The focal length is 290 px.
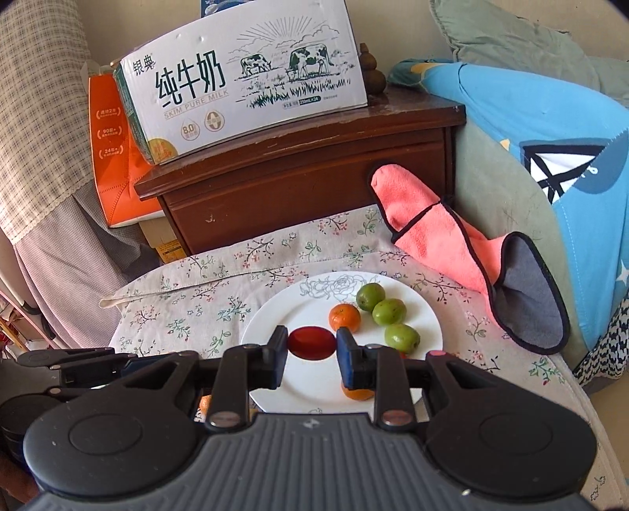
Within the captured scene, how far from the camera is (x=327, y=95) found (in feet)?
1.22

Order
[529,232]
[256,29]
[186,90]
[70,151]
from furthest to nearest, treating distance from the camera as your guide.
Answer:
[70,151] > [186,90] > [256,29] > [529,232]

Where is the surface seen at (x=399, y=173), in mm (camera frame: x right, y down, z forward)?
(122, -125, 375)

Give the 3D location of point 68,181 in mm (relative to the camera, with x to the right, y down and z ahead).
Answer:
(-495, -172, 430)

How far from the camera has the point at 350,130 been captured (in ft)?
1.14

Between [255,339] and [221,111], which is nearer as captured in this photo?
[255,339]

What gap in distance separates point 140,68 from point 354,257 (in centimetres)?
44.2

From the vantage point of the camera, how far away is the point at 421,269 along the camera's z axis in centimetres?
36.5

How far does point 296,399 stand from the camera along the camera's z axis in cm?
24.4

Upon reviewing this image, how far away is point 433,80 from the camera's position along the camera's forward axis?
15.11 inches

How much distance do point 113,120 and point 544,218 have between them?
2.374ft

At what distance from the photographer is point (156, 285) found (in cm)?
44.2

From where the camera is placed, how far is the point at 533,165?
218 mm

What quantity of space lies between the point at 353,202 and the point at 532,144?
0.27 metres

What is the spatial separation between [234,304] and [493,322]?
320mm

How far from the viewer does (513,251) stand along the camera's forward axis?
0.909 ft

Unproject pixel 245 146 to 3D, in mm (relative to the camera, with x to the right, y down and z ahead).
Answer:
(-84, -152, 351)

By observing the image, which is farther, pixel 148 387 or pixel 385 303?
pixel 385 303

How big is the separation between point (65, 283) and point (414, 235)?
0.71 meters

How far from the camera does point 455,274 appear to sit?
0.32m

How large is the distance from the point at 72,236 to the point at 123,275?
150mm

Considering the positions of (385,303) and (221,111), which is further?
(221,111)

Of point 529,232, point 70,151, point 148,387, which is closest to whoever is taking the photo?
point 148,387
